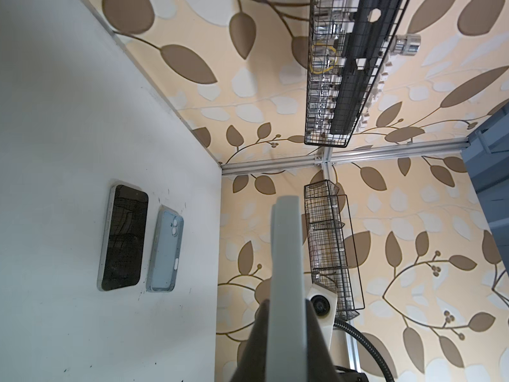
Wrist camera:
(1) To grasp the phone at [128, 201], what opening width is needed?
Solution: Maybe 6.4 cm.
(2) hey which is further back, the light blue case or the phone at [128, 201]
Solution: The more distant is the light blue case.
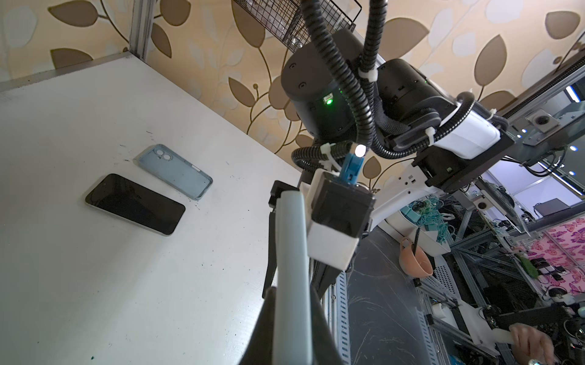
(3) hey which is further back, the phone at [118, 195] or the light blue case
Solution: The more distant is the light blue case.
